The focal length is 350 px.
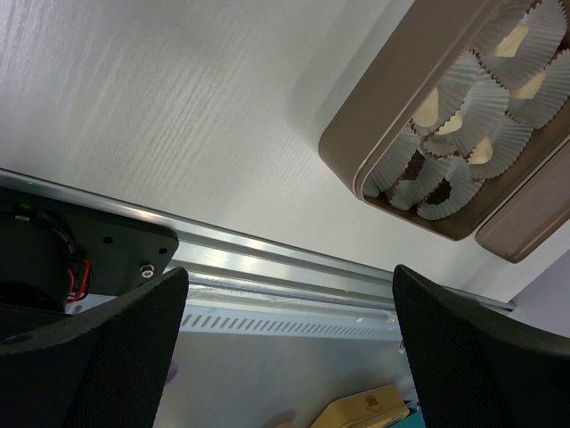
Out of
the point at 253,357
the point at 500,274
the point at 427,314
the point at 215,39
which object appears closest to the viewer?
the point at 427,314

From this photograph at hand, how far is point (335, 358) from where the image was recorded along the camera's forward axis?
1.859 feet

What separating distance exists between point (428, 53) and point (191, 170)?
0.173 metres

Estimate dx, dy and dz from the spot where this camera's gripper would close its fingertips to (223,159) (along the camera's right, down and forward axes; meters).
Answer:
(-0.047, -0.058, 0.103)

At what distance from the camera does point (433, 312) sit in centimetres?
10.4

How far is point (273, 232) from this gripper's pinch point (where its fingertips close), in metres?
0.174

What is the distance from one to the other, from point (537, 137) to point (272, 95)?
0.862ft

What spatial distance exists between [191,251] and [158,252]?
0.028m

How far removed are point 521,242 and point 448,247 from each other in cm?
18.4

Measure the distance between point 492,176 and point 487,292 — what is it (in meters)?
0.419

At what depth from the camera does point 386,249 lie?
41.9cm

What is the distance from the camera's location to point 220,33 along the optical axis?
0.654 feet

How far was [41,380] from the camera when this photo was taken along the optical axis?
62 millimetres

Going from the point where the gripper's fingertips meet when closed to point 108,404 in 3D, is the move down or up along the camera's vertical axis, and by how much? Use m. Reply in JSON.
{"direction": "down", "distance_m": 0.028}

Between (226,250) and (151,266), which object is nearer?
(151,266)

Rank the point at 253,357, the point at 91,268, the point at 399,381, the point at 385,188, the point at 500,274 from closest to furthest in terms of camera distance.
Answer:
the point at 91,268 < the point at 385,188 < the point at 253,357 < the point at 500,274 < the point at 399,381

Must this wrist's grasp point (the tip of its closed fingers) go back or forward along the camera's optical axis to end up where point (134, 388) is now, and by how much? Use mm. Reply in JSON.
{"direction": "back", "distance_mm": 52}

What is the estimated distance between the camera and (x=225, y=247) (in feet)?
1.014

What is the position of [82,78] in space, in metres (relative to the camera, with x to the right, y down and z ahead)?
(-0.112, -0.073, 0.186)

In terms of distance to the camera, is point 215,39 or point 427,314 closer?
point 427,314

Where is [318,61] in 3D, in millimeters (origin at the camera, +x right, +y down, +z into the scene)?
(19, -103, 234)

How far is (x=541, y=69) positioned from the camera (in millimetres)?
282

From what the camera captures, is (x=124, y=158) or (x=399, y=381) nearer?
(x=124, y=158)

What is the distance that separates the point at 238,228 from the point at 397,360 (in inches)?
21.68

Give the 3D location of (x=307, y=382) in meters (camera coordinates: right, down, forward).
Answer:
(0.029, 0.282, 0.583)

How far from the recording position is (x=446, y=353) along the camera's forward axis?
95mm

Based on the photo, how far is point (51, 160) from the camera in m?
0.205
